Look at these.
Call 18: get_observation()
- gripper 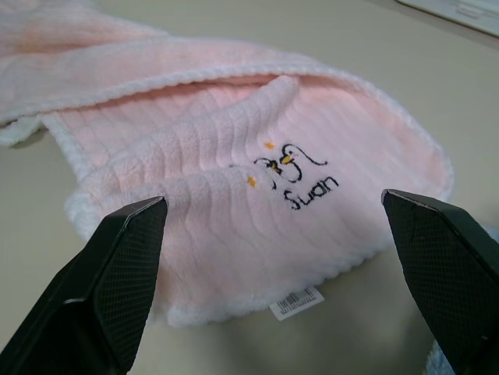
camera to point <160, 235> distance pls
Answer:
Around 10 cm.
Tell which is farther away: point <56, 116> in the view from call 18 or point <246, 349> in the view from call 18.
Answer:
Point <56, 116> in the view from call 18.
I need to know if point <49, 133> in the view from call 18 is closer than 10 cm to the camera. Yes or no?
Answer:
No.
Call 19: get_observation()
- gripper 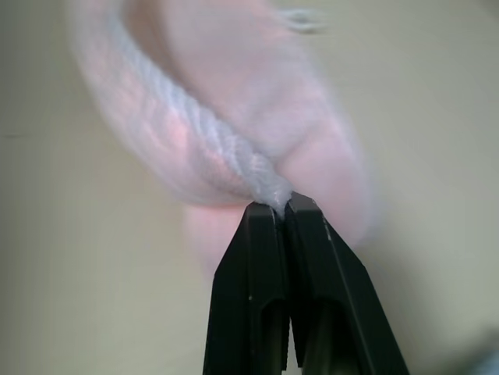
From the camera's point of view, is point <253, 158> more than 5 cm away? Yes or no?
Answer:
Yes.
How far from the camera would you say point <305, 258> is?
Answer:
Around 6 cm.
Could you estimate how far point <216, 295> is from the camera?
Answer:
Around 6 cm.
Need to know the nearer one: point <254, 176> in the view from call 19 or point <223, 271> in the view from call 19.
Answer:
Point <223, 271> in the view from call 19.
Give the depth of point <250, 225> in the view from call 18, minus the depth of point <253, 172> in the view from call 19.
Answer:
7 cm.
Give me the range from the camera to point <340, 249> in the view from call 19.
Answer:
Around 7 cm.
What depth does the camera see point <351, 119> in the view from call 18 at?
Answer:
Around 22 cm.
